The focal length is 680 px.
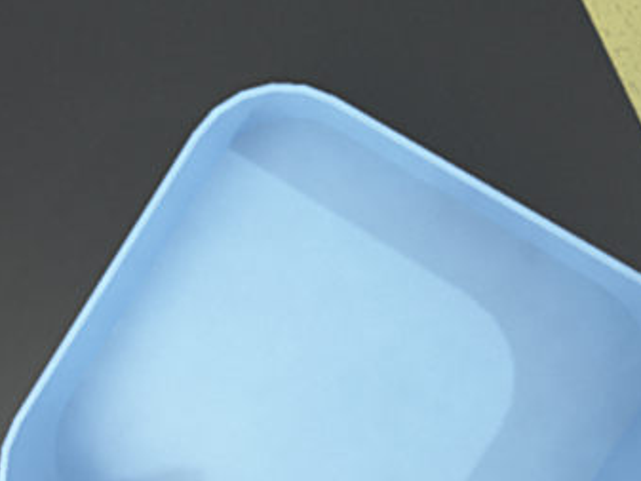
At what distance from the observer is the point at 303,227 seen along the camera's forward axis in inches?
8.69

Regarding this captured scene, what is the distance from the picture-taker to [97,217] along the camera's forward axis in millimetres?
227

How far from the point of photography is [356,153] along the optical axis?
22.1 centimetres

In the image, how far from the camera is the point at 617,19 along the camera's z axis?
22.2 cm

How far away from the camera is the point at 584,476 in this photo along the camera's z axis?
0.699 ft

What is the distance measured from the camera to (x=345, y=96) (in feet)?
0.74
